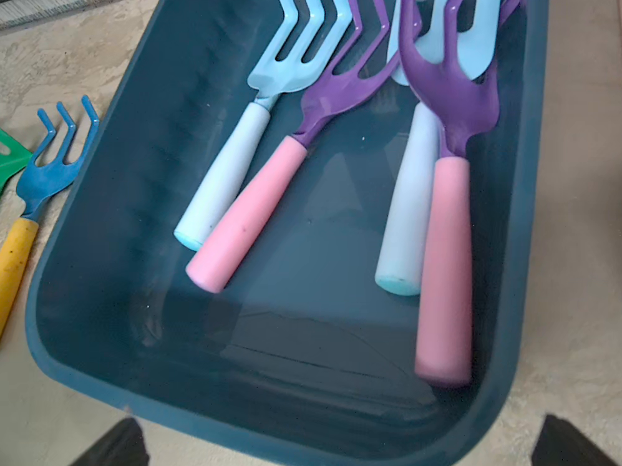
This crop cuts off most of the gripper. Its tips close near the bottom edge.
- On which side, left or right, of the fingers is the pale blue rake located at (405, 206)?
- Right
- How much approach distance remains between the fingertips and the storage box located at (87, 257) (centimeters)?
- 14.7 cm
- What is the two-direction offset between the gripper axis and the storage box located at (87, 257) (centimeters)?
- Left 15.2 cm, down 4.4 cm
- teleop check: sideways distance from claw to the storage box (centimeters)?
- Left 15.2 cm
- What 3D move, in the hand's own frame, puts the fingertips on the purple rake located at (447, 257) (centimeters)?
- Right 4.9 cm, down 2.0 cm, forward 11.1 cm
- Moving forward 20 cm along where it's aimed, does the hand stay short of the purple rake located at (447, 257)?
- No
